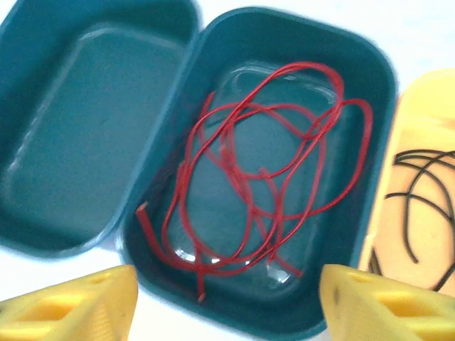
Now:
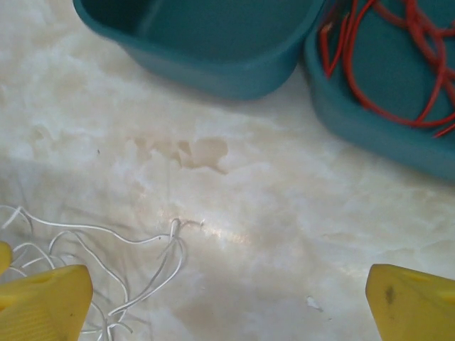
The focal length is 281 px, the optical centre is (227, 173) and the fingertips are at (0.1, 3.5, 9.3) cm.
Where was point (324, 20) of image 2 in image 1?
[137, 203]
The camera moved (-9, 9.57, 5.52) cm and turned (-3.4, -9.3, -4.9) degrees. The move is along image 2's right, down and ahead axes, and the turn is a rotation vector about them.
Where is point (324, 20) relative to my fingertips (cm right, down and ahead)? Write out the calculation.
In image 1: (137, 203)
Lens distortion: small
With the camera's turn undone = (137, 203) rotated by (3.4, 9.3, 4.9) degrees = (184, 180)
Shift in y = 180 - 20 = 160 px
Pixels from centre = 180 - 173 = 7 px
Depth = (focal length * move down - pixels from centre * move ahead) / shift = (281 * 9.57 - 7 * 5.52) / 160 = (2689.17 - 38.64) / 160 = 2650.53 / 160 = 16.6 cm
Right of the camera = (x - centre x) * depth / focal length = (324 - 227) * 16.6 / 281 = 5.7 cm
Down from the camera = (y - centre y) * depth / focal length = (20 - 173) * 16.6 / 281 = -9.0 cm
Offset = (right, down, depth) - fingertips = (5.7, -9.0, 16.6) - (0.1, 3.5, 9.3) = (5.6, -12.5, 7.3) cm
Between the fingers? no
